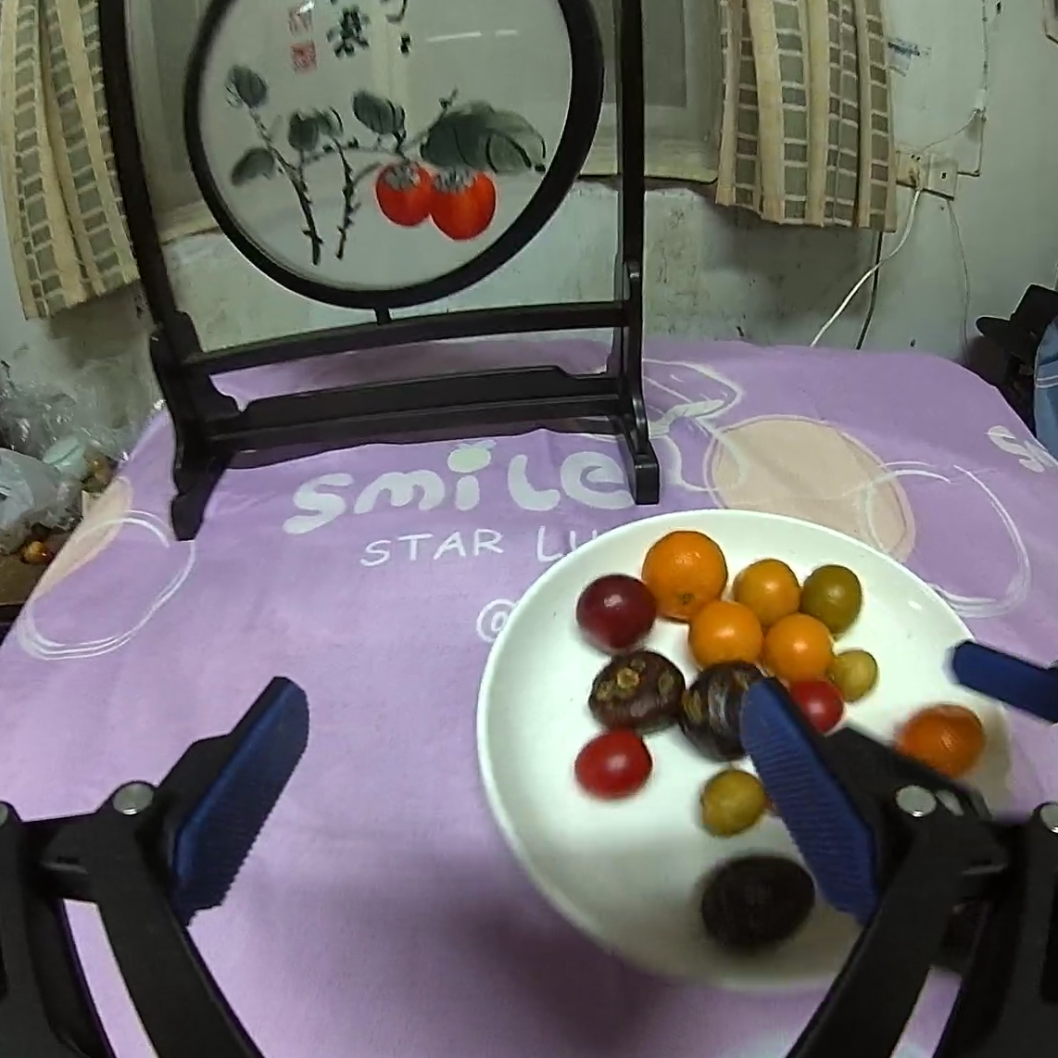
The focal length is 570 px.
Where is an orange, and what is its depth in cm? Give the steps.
Position in the image: (685, 573)
Edge pixels: (650, 592), (724, 555)
Span in pixels = √((724 − 650)² + (592 − 555)²) = 83 px
True span ≈ 4.1 cm
Distance = focal length × true span ÷ span in pixels = 570 × 4.1 ÷ 83 = 28.2 cm
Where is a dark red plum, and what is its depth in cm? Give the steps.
Position in the image: (615, 610)
Edge pixels: (588, 639), (643, 584)
Span in pixels = √((643 − 588)² + (639 − 584)²) = 78 px
True span ≈ 3.6 cm
Distance = focal length × true span ÷ span in pixels = 570 × 3.6 ÷ 78 = 26.3 cm
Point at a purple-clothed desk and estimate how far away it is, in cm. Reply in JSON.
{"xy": [337, 638], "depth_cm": 28.9}
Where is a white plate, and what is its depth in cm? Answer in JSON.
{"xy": [522, 768], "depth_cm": 21.5}
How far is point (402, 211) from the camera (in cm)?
30.4
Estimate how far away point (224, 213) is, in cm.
32.6
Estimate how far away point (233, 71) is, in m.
0.255
